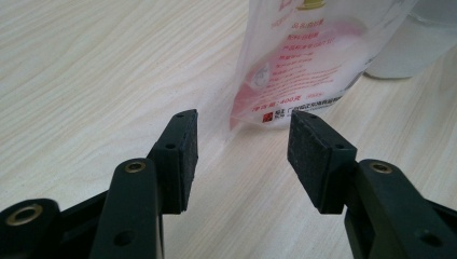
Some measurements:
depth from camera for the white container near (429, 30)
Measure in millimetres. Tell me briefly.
I'd say 180 millimeters.
